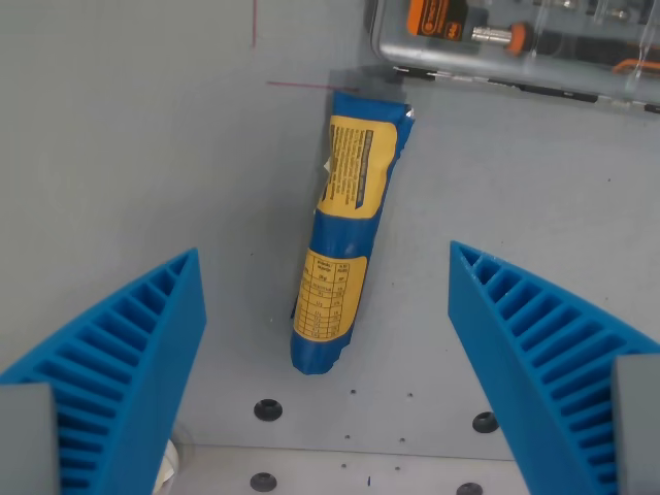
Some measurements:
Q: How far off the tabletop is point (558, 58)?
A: 2.2 centimetres
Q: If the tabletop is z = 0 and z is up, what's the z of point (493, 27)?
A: 2.1 centimetres
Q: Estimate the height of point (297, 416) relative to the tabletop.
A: 0.0 centimetres
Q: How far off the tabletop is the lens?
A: 31.6 centimetres
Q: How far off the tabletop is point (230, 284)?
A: 0.0 centimetres
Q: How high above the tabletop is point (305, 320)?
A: 3.2 centimetres
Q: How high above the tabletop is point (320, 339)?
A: 3.7 centimetres
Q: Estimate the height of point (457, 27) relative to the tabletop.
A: 2.4 centimetres
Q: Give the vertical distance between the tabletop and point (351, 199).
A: 3.1 centimetres
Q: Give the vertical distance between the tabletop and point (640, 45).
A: 2.3 centimetres
